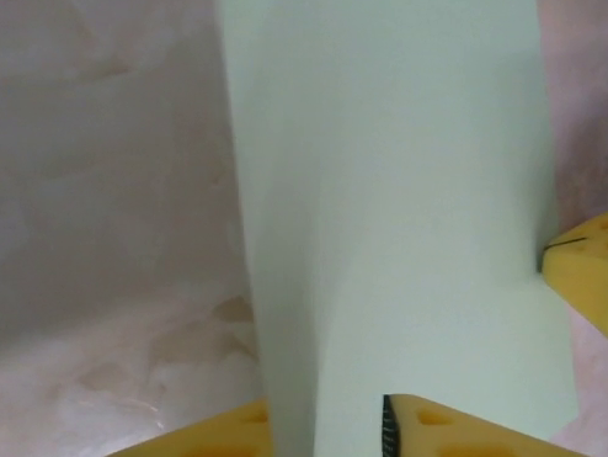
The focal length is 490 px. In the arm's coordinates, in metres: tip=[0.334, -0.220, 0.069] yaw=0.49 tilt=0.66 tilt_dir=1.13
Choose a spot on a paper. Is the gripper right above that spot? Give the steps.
Paper: pixel (389, 93)
Where the gripper would land: (247, 344)
Gap right in the image ≈ 0.047 m
Gap up in the image ≈ 0.076 m
Image right, in the arm's axes = (cos(yaw), sin(yaw)) = (cos(0.49), sin(0.49)) = (0.882, 0.471)
Image up, in the arm's axes = (-sin(yaw), cos(yaw)) = (-0.471, 0.882)
Move = gap right * image right + gap up * image up = 0.047 * (0.882, 0.471) + 0.076 * (-0.471, 0.882) = (0.006, 0.089) m
Goal = tip + move = (0.334, -0.220) + (0.006, 0.089) = (0.340, -0.131) m
Distance to move = sqrt(0.006^2 + 0.089^2) = 0.089 m
Lined up (within 0.02 m)? 0.089 >= 0.02, so no
